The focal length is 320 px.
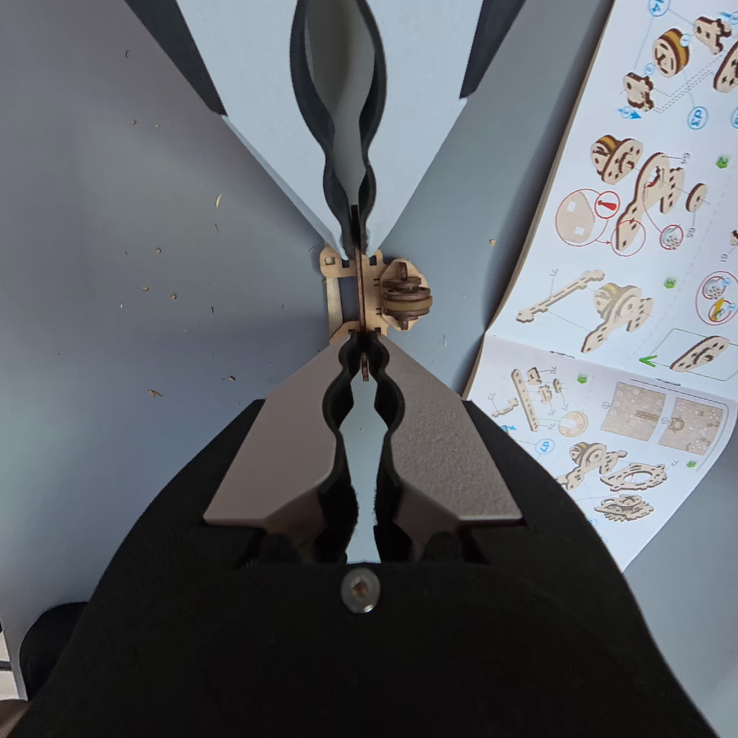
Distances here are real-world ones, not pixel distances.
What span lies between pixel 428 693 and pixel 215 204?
16.7 centimetres

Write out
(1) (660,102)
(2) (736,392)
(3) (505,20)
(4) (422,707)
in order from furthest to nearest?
(2) (736,392)
(1) (660,102)
(3) (505,20)
(4) (422,707)

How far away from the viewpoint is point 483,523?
64 millimetres

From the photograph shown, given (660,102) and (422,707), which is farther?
(660,102)

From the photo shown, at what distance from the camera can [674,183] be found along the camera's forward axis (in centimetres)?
13.3

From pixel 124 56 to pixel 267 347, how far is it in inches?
4.89

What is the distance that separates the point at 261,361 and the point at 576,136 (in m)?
0.17

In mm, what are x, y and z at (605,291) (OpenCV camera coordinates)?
(105, -34, 144)

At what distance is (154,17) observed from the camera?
0.06 metres

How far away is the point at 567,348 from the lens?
160 mm

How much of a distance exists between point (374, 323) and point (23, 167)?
6.36 inches

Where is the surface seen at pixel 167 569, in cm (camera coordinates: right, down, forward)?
(-3.5, 3.5, 5.7)

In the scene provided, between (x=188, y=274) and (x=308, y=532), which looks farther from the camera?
(x=188, y=274)

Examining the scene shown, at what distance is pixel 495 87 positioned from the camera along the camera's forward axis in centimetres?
12.7

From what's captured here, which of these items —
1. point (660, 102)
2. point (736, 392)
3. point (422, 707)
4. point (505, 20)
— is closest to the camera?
point (422, 707)

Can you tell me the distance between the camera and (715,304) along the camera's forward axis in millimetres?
147

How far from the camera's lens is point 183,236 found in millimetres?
144

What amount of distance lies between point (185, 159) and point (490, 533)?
0.17 meters

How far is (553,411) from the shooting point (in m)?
0.17

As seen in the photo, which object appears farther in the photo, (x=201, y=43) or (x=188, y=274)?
(x=188, y=274)

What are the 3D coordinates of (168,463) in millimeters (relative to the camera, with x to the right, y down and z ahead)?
(-113, 52, 182)

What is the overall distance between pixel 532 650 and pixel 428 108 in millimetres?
109

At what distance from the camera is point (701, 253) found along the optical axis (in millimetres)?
140
